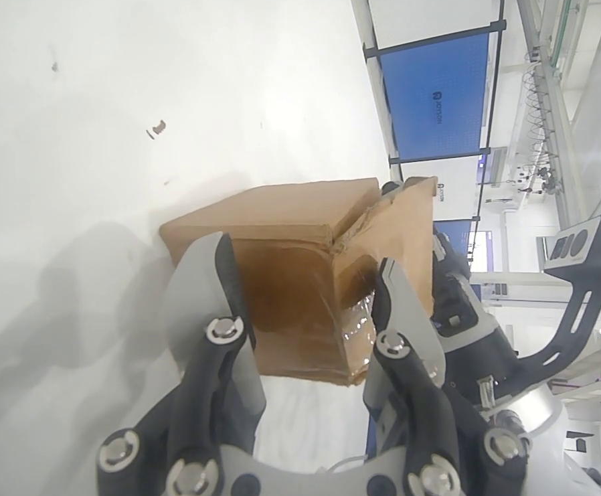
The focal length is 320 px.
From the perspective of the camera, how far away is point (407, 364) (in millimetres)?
82

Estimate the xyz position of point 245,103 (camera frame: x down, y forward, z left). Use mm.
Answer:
(-91, 210, 34)

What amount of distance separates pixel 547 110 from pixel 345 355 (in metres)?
6.97

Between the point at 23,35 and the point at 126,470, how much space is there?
0.13m

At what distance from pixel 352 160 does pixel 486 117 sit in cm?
366.2

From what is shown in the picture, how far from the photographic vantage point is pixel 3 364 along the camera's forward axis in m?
0.09

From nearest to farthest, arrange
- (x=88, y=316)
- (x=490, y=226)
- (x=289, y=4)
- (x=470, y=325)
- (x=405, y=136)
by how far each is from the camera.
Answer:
(x=88, y=316) → (x=470, y=325) → (x=289, y=4) → (x=405, y=136) → (x=490, y=226)

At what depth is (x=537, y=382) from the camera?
17.8cm

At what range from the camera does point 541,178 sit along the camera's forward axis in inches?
229.94

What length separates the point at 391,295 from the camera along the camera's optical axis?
0.361 ft

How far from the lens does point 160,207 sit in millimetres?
147

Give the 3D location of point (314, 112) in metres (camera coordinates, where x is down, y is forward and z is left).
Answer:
(-0.130, 0.315, -0.013)

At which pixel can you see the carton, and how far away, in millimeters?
[296,264], 117 millimeters

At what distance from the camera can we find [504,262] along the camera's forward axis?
6.41 meters

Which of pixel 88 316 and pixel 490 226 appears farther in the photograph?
pixel 490 226

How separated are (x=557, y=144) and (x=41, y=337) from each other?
23.384ft

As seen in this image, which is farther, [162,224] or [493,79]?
[493,79]

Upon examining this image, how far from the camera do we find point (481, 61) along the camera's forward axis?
2.82 m
